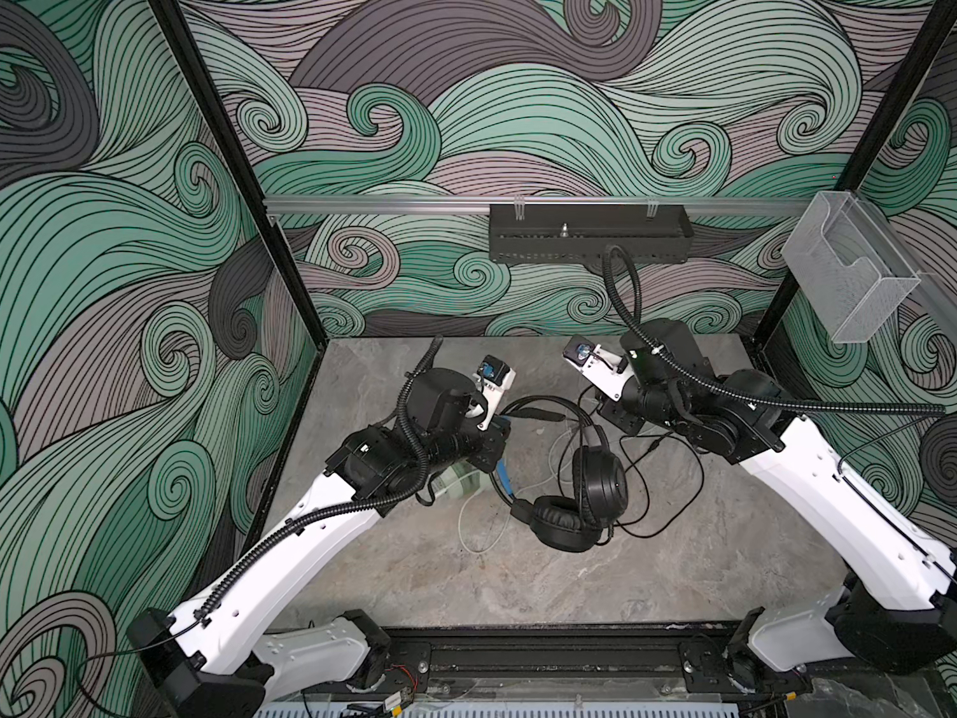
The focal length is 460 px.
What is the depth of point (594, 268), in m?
1.141
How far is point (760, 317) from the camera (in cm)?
124.3
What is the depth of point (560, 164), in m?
0.936
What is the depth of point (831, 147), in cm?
91.1
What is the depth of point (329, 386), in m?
1.146
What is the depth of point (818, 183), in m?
0.971
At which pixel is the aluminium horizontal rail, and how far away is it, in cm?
(284, 205), 96.8 cm
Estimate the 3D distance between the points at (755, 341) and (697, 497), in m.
0.559
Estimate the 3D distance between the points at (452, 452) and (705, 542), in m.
0.596
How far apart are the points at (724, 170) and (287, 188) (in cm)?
90.8
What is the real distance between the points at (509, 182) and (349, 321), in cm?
58.4
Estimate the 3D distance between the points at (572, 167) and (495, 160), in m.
0.157
